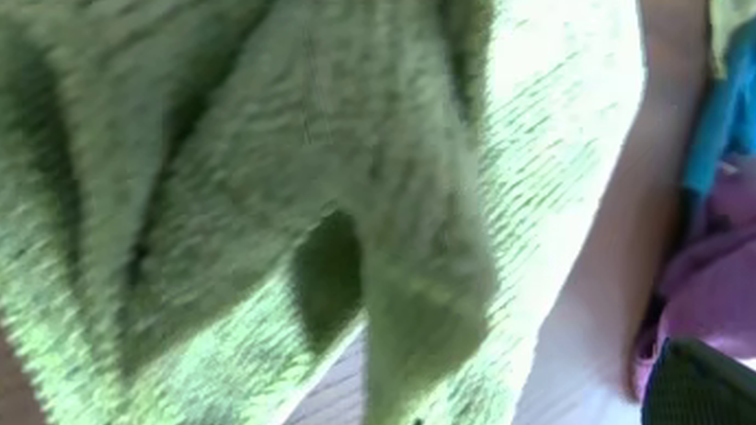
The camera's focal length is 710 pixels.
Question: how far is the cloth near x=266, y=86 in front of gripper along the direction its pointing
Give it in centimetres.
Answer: Looks like 0.5 centimetres.

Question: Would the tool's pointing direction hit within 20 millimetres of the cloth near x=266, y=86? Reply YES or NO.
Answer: NO

